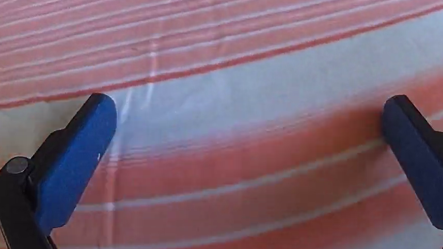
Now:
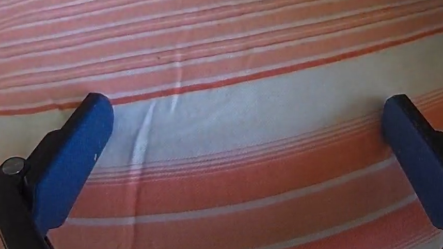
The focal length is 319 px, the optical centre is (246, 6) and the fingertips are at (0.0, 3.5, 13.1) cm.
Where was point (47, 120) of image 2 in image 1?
[34, 112]
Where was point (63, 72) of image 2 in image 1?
[47, 65]
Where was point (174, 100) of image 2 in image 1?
[149, 88]
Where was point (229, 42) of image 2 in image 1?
[203, 31]
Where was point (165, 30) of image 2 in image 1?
[141, 22]
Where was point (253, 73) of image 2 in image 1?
[225, 60]
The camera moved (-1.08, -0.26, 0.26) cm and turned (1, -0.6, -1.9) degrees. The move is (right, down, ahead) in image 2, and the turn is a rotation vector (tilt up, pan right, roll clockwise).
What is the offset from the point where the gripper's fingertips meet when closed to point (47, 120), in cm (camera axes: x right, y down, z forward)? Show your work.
In image 1: (34, 112)
Lens distortion: too large to triangulate
Depth by eye ≈ 11.2 cm
Right of the camera ≈ -8.6 cm
Down from the camera ≈ 4.9 cm
From the fingertips = (right, down, depth) − fingertips = (-8.6, 4.9, 11.2) − (0.0, 3.5, 13.1) = (-8.6, 1.4, -1.9) cm
Would closing now pinch that exact spot? no
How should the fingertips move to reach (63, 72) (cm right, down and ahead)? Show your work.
In image 1: (47, 65)
Lens distortion: too large to triangulate
Depth by eye ≈ 12.6 cm
Right of the camera ≈ -8.4 cm
Down from the camera ≈ 3.0 cm
From the fingertips = (right, down, depth) − fingertips = (-8.4, 3.0, 12.6) − (0.0, 3.5, 13.1) = (-8.4, -0.5, -0.5) cm
Would closing now pinch that exact spot? no
